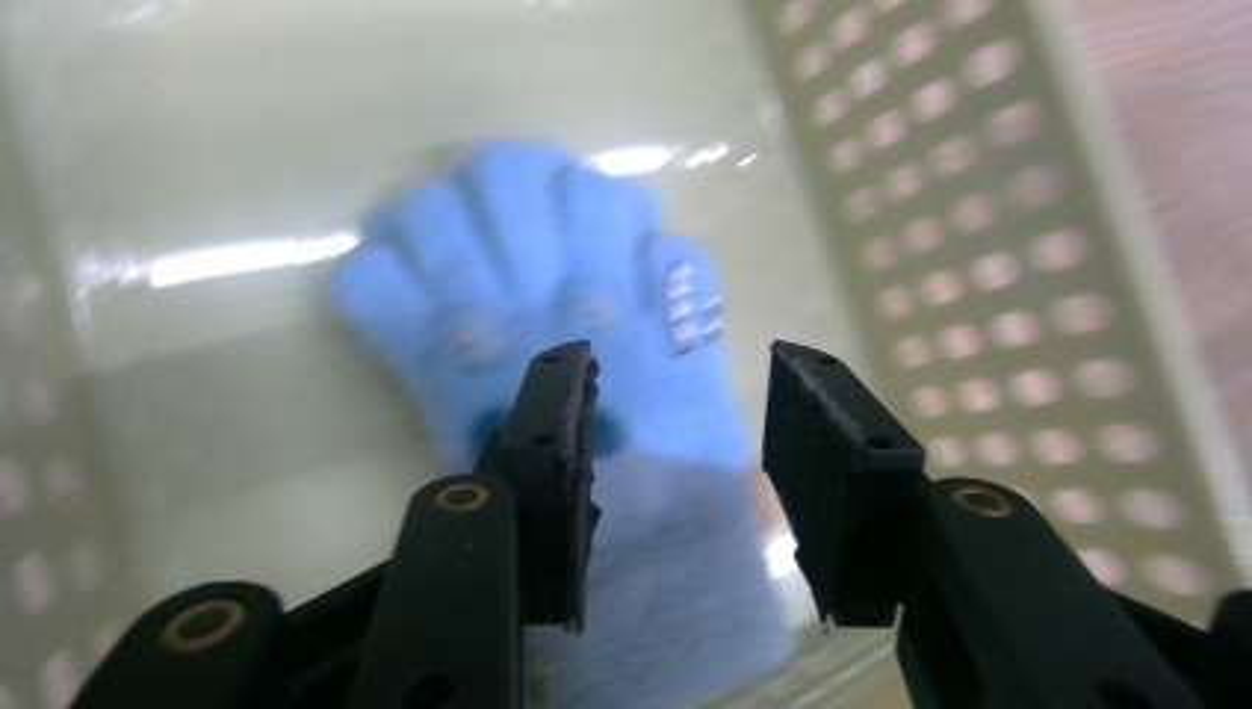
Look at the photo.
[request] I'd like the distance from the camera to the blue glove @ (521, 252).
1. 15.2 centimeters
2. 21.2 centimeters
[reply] 1. 15.2 centimeters
